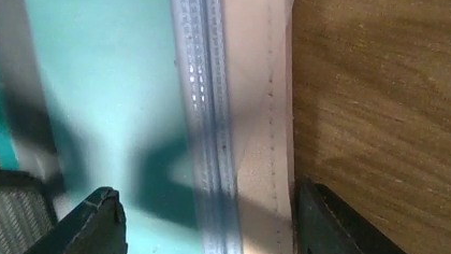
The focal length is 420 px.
To grab the teal card at x=101, y=117, do I steer left or right? Use a full sentence. -> Relative to the gripper, the teal card at x=101, y=117 is on the left.
How distant is the card holder at x=257, y=20 from the gripper fingertips? No need to be exact. Use a full sentence. -> The card holder at x=257, y=20 is located 4 centimeters from the end effector's fingertips.
Project the fingertip-to-teal card at x=101, y=117 vector onto the approach axis: how long is it? No need to be exact. Use a full sentence. -> In the gripper's forward direction, the gap from the tips to the teal card at x=101, y=117 measures 1 centimeter.
